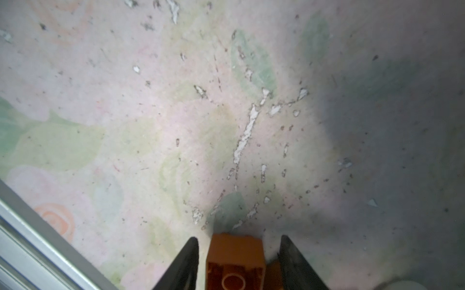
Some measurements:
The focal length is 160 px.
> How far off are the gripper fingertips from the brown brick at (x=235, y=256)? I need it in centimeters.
0.6 cm
